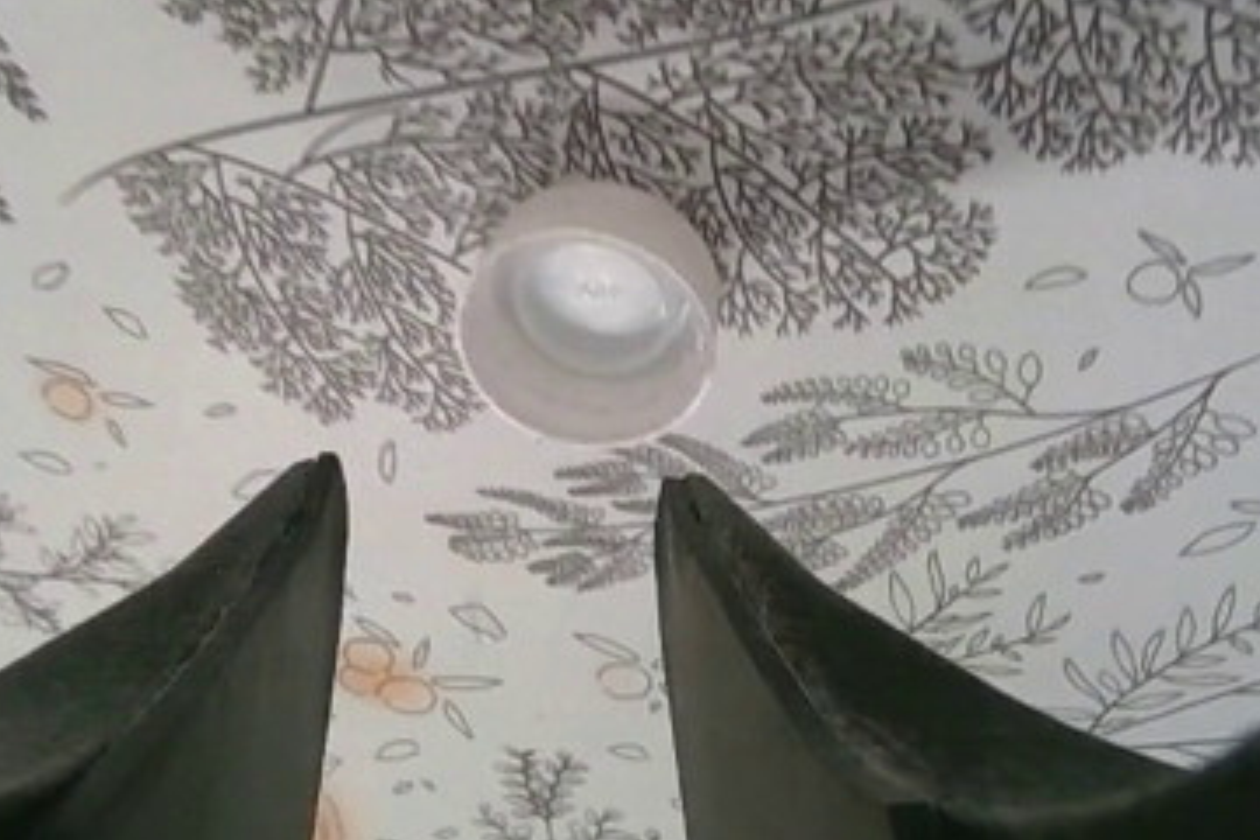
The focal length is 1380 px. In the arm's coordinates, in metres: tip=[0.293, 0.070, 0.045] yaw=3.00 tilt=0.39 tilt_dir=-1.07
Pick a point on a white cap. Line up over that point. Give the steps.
White cap: pixel (593, 309)
Where the gripper would land: (560, 332)
Gap right in the image ~ 0.004 m
Gap up in the image ~ 0.004 m
Image right, in the arm's axes = (cos(yaw), sin(yaw)) = (cos(3.00), sin(3.00)) = (-0.990, 0.141)
Image up, in the arm's axes = (-sin(yaw), cos(yaw)) = (-0.141, -0.990)
Move = gap right * image right + gap up * image up = 0.004 * (-0.990, 0.141) + 0.004 * (-0.141, -0.990) = (-0.005, -0.003) m
New position = tip + move = (0.293, 0.070) + (-0.005, -0.003) = (0.288, 0.067) m
Length of the move = sqrt((-0.005)**2 + (-0.003)**2) = 0.006 m
Already lined up (within 0.02 m)? 0.006 < 0.02, so yes
